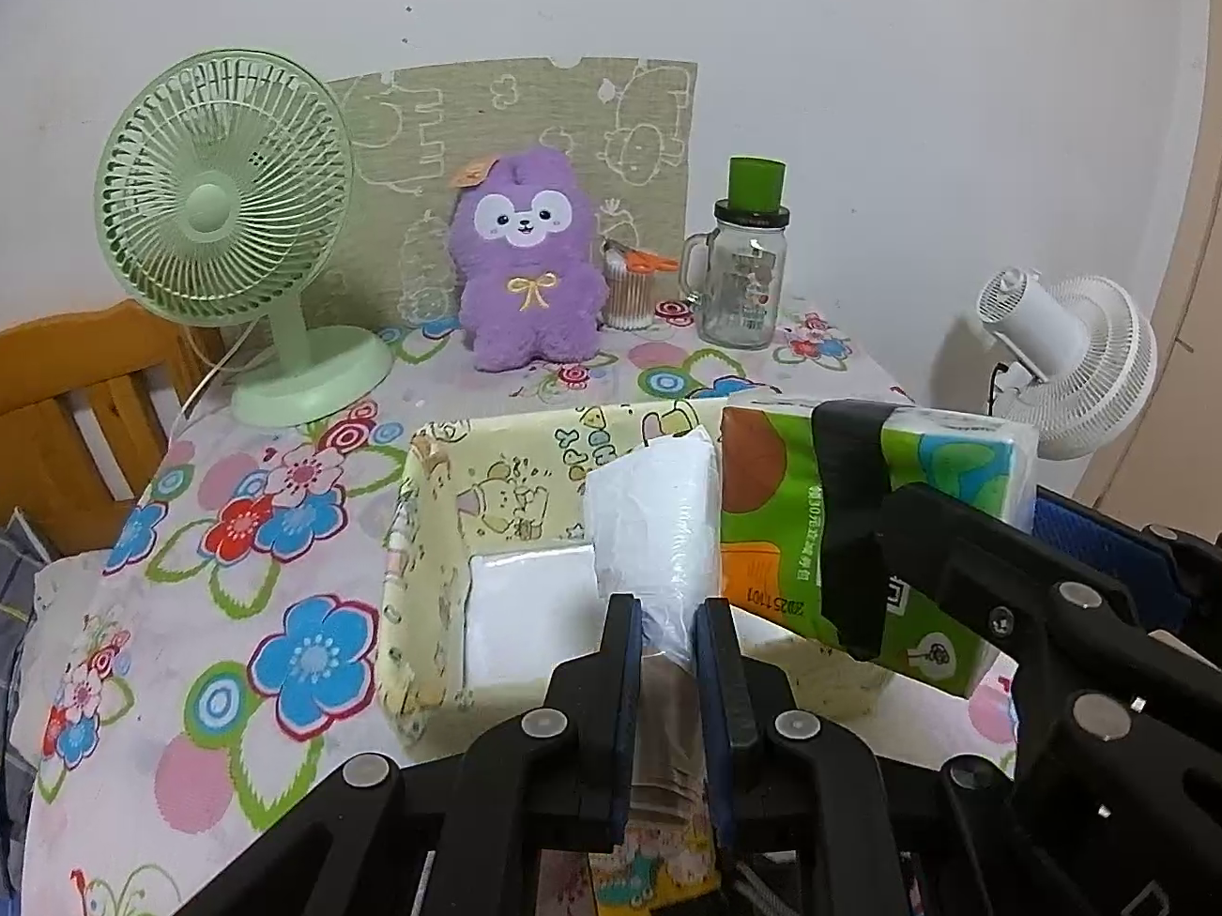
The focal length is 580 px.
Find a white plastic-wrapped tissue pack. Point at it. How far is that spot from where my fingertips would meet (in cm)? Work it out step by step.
Where the fingertips would meet: at (661, 613), depth ≈ 13.1 cm
White plastic-wrapped tissue pack: at (652, 530), depth ≈ 13.4 cm
Forward = object depth − fingertip depth = 13.4 − 13.1 = 0.3 cm
Right of the fingertips ≈ -0.2 cm
Down from the fingertips ≈ -1.9 cm
Distance = √(forward² + right² + down²) = √(0.3² + (-0.2)² + (-1.9)²) = 1.9 cm
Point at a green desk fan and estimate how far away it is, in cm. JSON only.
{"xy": [230, 225], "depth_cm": 28.5}
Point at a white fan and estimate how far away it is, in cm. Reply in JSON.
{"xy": [1065, 357], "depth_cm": 63.2}
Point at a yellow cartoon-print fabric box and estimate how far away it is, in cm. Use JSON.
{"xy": [432, 540], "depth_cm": 24.0}
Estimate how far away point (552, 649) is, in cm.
27.5
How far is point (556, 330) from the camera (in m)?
0.500
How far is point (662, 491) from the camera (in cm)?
14.0
